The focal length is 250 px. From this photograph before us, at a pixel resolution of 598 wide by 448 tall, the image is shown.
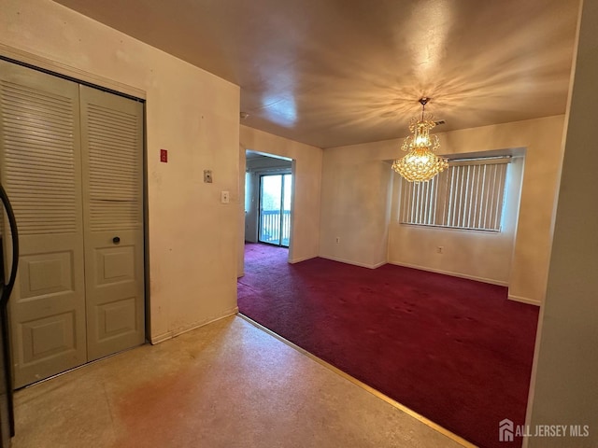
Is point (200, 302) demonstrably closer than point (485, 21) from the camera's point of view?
No

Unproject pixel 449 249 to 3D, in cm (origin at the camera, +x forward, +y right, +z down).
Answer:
(432, 261, 44)

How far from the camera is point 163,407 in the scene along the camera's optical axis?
4.75ft

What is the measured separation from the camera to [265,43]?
5.70 feet

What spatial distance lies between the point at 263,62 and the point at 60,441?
2615mm

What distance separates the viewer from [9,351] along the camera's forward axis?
1.17m

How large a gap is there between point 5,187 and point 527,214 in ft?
16.1

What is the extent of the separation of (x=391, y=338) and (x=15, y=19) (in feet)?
10.9

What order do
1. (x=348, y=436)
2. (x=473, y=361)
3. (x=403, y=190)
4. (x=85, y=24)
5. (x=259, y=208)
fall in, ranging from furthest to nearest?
1. (x=259, y=208)
2. (x=403, y=190)
3. (x=473, y=361)
4. (x=85, y=24)
5. (x=348, y=436)

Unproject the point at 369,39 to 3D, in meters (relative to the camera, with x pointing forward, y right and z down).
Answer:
(1.67, 0.47, -1.23)

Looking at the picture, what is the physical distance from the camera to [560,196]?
2.63ft

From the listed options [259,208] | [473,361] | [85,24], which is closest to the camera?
[85,24]

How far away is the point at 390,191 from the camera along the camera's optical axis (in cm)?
479

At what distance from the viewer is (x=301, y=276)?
400 cm

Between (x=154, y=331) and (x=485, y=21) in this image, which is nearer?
(x=485, y=21)

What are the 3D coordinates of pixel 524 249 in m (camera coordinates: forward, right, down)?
(3.22, 2.91, 0.33)

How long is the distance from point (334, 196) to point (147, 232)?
3711 millimetres

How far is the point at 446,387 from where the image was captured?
5.51ft

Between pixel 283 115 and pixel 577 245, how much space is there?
3.00m

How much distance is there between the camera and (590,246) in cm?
77

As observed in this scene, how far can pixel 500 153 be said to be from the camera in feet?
11.7

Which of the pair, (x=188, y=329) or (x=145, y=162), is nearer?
(x=145, y=162)

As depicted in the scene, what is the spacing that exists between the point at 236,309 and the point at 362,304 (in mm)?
1455
